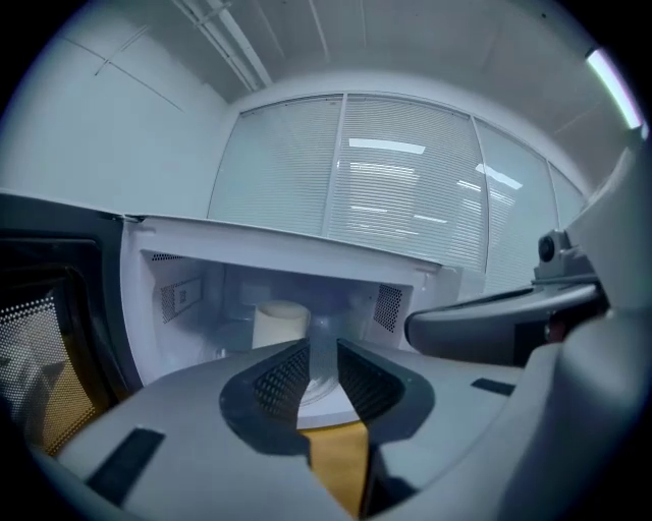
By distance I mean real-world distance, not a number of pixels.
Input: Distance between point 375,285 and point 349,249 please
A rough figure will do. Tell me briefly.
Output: The distance is about 13 centimetres.
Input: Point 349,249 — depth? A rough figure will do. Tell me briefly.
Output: Point 349,249 sits about 14 centimetres away.
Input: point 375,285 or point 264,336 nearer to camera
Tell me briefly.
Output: Point 264,336 is nearer the lens.
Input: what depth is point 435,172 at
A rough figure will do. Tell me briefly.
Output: Somewhere near 82 centimetres.
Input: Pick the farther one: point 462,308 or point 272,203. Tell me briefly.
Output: Probably point 272,203.
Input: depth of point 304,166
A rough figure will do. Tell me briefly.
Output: The depth is 101 centimetres.
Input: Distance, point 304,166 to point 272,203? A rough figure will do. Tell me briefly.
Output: About 36 centimetres apart.
